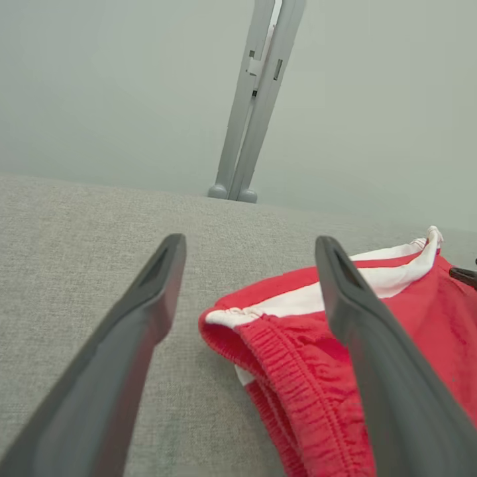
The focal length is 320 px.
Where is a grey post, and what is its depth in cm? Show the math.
Pixel: (262, 100)
Edge pixels: (235, 93), (275, 102)
Apparent size = √((275 - 235)² + (102 - 93)²) = 41 px
True size ≈ 7.8 cm
Depth = focal length × true size / apparent size = 320 × 7.8 / 41 = 60.9 cm
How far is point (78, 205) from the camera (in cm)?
29.3
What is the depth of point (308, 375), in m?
0.138
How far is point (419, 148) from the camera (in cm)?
71.9
